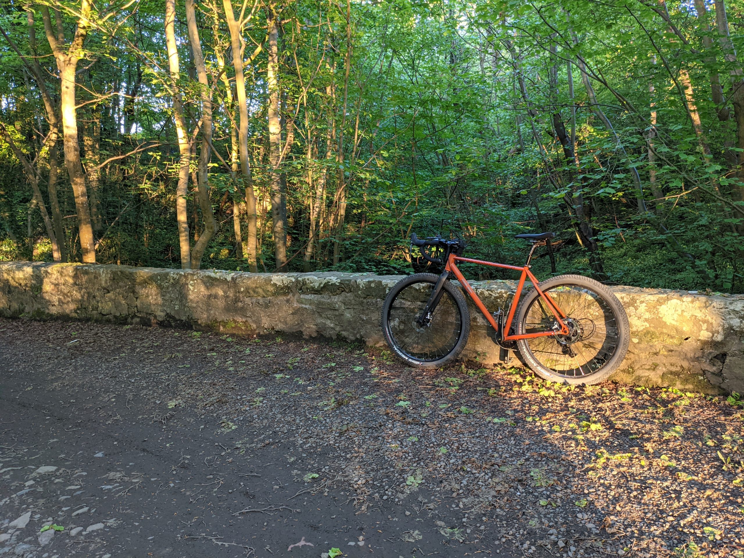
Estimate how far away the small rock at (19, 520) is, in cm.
197.0
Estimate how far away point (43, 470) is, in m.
2.410
